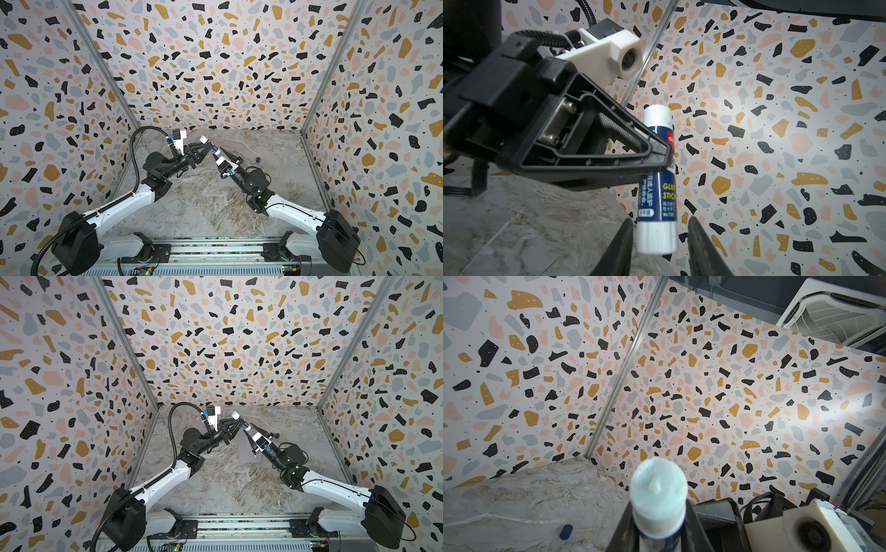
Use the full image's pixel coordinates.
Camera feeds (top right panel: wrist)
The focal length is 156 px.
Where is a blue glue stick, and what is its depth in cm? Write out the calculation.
Location: (660, 181)
Edge pixels: (641, 179), (675, 179)
Size in pixels = 675 - 641 = 34 px
True size ≈ 2.2 cm
Distance from the camera = focal length · true size / size in pixels = 156 · 2.2 / 34 = 10.1 cm
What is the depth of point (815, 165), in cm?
44.0
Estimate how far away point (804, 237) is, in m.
0.423
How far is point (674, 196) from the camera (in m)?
0.099
